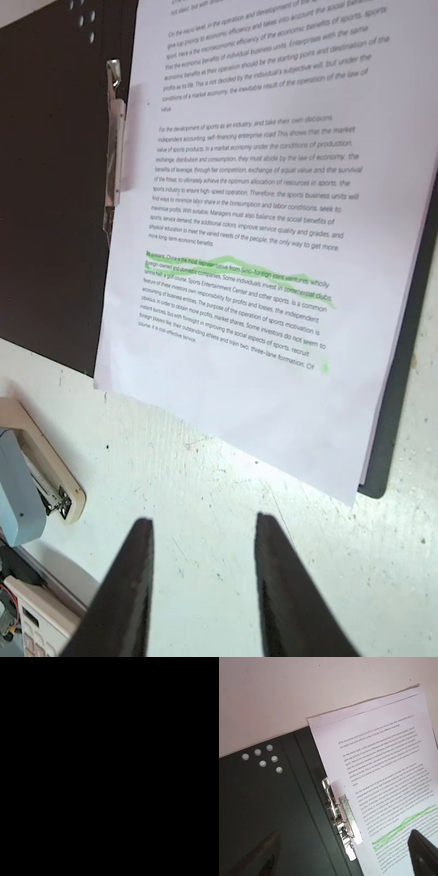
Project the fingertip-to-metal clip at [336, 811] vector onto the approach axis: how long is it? 3.6 inches.
